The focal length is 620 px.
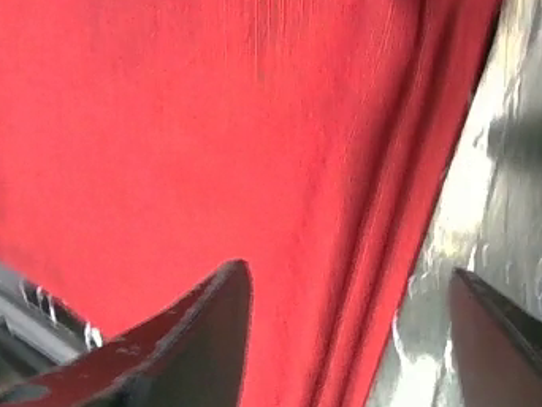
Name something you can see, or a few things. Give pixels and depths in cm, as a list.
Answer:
- cloth (186,53): 23.5 cm

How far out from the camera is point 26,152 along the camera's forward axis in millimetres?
344

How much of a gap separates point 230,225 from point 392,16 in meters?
0.11

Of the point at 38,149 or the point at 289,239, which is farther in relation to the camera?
the point at 38,149

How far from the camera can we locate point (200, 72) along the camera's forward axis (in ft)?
0.77

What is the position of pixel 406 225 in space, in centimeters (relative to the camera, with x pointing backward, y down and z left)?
(-19.9, 0.7, -4.4)

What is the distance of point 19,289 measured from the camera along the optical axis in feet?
1.35

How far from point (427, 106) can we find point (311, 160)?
1.85 inches

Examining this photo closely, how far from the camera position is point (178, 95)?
0.809ft

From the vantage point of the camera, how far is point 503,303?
113mm

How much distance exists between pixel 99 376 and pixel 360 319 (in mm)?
145

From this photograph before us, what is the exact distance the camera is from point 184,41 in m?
0.23

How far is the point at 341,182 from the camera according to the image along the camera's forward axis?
0.671ft

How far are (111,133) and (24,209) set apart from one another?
0.343 ft

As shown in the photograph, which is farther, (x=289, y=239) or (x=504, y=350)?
(x=289, y=239)

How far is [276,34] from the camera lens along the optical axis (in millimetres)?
203

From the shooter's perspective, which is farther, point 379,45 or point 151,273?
point 151,273

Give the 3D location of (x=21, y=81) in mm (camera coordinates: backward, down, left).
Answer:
(-321, -60, 121)
